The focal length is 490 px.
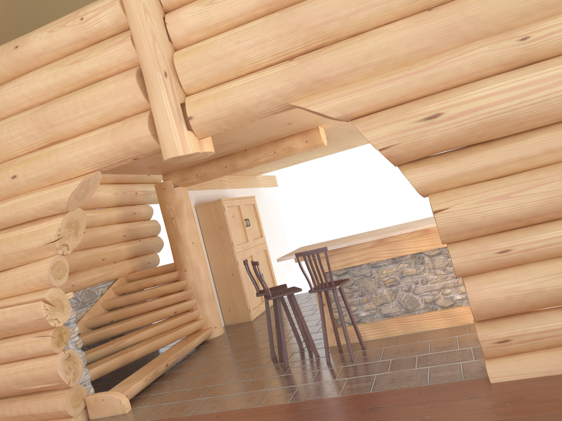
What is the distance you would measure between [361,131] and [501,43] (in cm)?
131

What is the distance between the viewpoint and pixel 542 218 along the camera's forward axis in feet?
13.0

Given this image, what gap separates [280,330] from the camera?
232 inches

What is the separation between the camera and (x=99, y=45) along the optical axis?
205 inches

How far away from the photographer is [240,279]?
9282 millimetres

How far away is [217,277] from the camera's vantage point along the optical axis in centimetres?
943

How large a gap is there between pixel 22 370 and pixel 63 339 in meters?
0.57

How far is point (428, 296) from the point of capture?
592 centimetres

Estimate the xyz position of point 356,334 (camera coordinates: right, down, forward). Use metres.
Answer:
(0.95, 1.57, 6.13)

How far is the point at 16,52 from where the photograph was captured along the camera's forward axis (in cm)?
542

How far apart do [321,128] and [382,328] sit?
138 inches

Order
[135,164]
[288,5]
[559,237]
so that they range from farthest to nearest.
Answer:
[135,164] > [288,5] > [559,237]

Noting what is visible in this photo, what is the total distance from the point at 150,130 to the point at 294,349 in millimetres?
3458

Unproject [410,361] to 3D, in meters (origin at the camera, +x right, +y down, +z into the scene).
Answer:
(1.33, 1.55, 4.98)

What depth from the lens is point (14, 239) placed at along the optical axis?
224 inches

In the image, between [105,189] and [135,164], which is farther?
[105,189]

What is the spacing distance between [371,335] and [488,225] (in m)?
2.56

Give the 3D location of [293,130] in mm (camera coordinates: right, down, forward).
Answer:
(202, -1252, 7629)

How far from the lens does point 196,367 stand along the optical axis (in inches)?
271

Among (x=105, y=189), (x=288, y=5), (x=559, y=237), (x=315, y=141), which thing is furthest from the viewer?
(x=105, y=189)

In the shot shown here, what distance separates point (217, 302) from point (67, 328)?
388 cm

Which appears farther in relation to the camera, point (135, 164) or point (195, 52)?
point (135, 164)

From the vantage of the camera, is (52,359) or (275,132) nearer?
(52,359)
